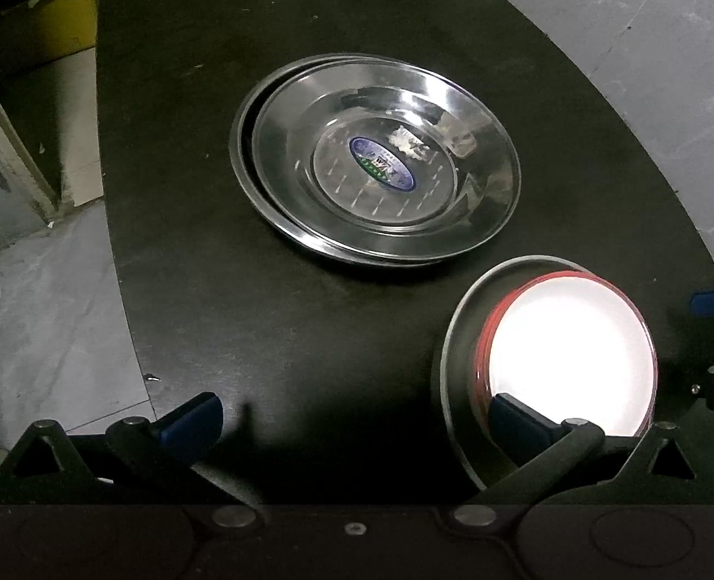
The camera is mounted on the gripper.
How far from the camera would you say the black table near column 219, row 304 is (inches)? 8.1 in.
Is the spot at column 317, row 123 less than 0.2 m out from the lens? No.
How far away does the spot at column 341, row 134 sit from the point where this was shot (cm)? 24.9 cm.
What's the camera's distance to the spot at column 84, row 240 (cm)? 95.4 cm.
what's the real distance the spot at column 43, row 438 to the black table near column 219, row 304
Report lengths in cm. 13.6 cm.
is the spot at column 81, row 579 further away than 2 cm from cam Yes.
